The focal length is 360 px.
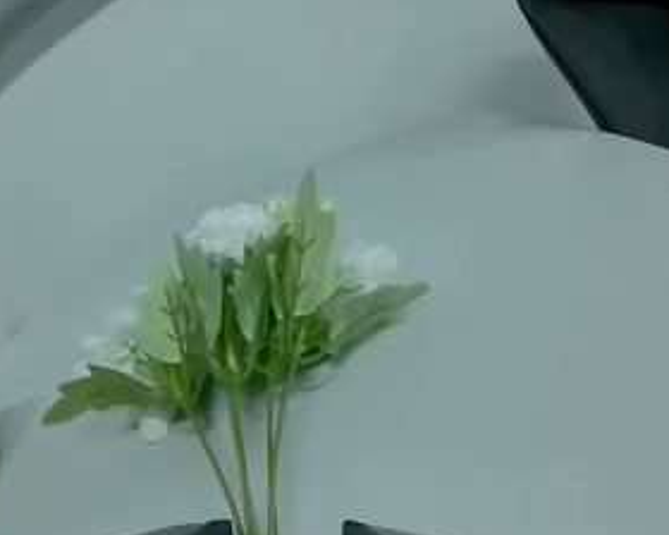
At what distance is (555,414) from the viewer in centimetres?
12.4

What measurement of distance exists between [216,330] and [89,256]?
1095 millimetres

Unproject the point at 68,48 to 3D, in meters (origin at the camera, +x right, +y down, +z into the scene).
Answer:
(-0.649, -0.601, 0.736)

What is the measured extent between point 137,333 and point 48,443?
0.17m

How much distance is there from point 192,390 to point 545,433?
143mm

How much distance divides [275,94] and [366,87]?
0.22m

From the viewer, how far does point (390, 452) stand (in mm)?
134

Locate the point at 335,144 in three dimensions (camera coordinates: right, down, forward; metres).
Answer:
(0.007, -0.311, 0.915)

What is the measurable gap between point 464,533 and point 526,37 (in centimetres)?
108.8

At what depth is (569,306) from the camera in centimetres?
17.5

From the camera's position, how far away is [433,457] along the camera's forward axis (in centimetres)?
12.2

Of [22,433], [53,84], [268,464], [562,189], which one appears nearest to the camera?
[268,464]

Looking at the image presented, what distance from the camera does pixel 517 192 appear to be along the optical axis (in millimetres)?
323

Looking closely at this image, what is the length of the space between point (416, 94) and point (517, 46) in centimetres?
29.2

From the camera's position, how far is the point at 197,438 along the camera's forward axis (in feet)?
0.51

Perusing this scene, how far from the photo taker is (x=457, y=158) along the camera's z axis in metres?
0.47

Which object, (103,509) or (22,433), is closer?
(103,509)

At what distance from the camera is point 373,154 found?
665mm

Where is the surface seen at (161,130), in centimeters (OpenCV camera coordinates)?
(-43.0, -36.8, 85.6)

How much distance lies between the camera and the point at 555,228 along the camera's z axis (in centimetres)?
24.8

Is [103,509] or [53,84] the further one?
[53,84]

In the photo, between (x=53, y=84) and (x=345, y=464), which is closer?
(x=345, y=464)

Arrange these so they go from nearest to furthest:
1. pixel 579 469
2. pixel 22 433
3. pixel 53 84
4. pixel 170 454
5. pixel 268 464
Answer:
pixel 579 469
pixel 268 464
pixel 170 454
pixel 22 433
pixel 53 84
